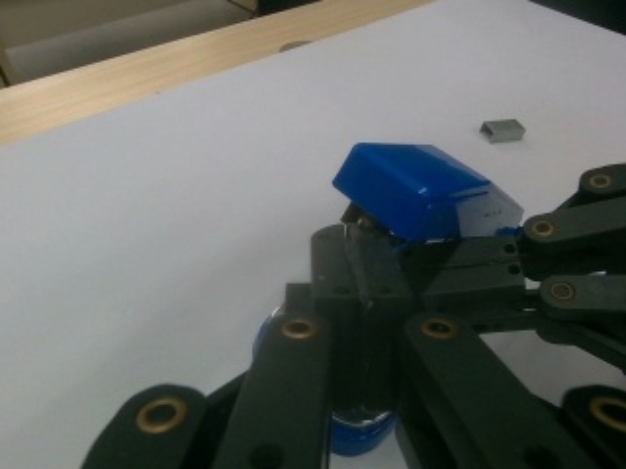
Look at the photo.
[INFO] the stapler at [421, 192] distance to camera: 9.6 centimetres.
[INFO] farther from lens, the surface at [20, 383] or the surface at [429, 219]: The surface at [20, 383].
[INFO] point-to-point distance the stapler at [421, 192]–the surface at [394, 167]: 0.9 centimetres.
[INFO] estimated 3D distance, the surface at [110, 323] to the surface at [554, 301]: 15.1 centimetres.
